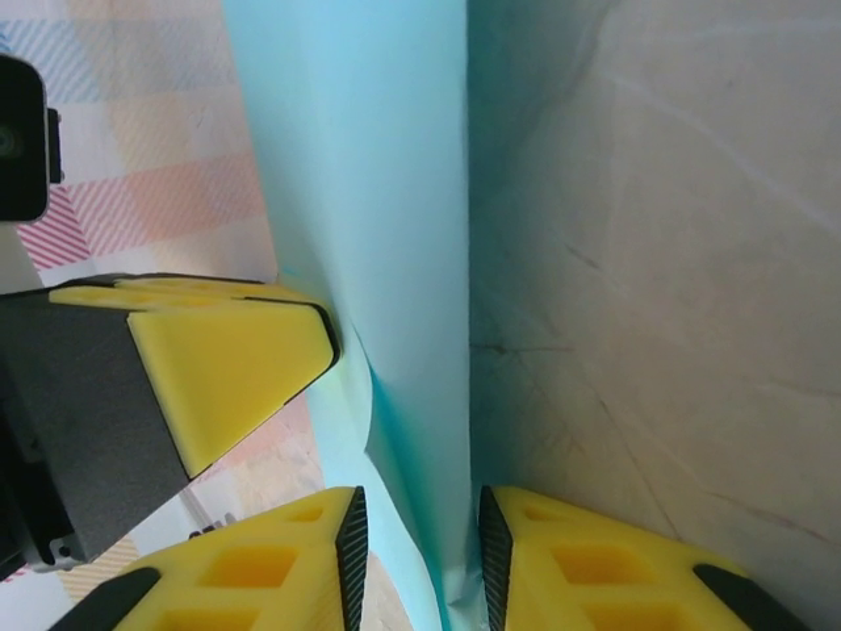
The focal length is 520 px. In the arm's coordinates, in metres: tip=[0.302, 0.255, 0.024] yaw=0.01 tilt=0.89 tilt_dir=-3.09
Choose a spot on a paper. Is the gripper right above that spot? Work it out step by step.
Paper: pixel (355, 86)
Going straight down, the gripper lands at: (443, 498)
Offset right in the image ≈ -0.027 m
Offset up in the image ≈ 0.068 m
Image right, in the arm's axes = (cos(yaw), sin(yaw)) = (cos(0.01), sin(0.01)) = (1.000, 0.010)
Image up, in the arm's axes = (-sin(yaw), cos(yaw)) = (-0.010, 1.000)
Move = offset right · image right + offset up · image up = -0.027 · (1.000, 0.010) + 0.068 · (-0.010, 1.000) = (-0.028, 0.068) m
Goal = tip + move = (0.302, 0.255) + (-0.028, 0.068) = (0.274, 0.323) m
Distance to move = √((-0.028)² + 0.068²) = 0.074 m
Lined up (within 0.02 m)? 0.074 ≥ 0.02, so no
